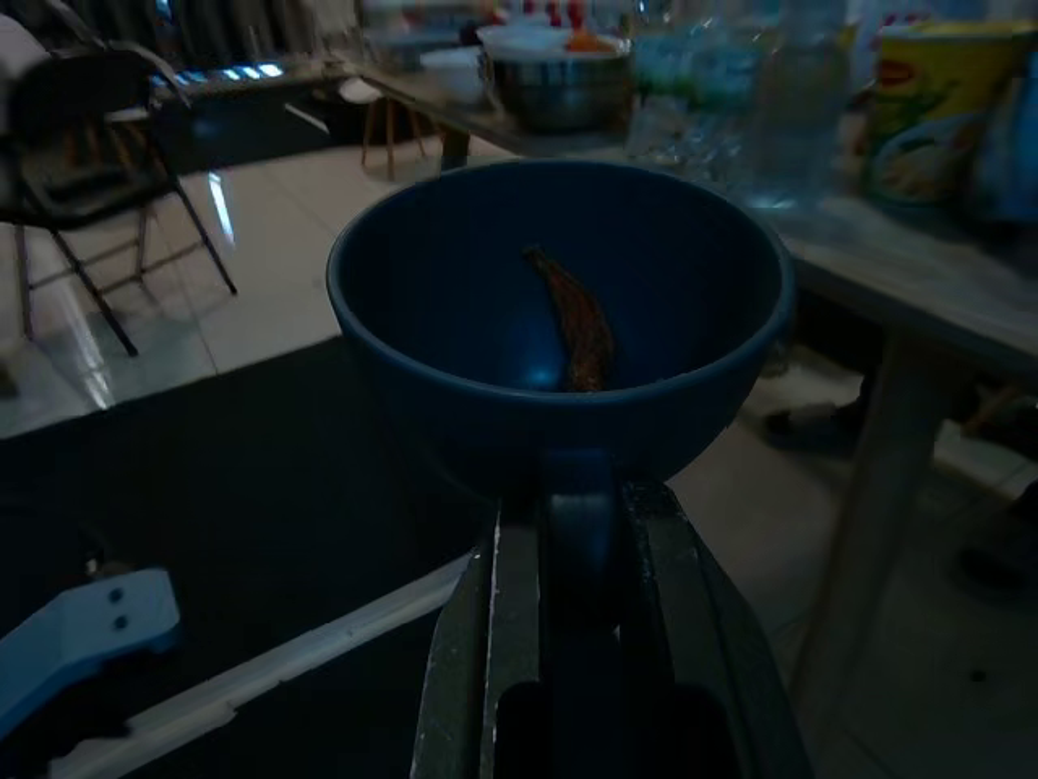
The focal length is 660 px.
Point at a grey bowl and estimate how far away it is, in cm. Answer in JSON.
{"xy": [563, 96], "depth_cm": 66.8}
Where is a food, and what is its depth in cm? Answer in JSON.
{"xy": [581, 320], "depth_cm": 17.6}
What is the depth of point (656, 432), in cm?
10.2
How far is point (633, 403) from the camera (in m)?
0.097
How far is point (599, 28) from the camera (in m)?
0.874
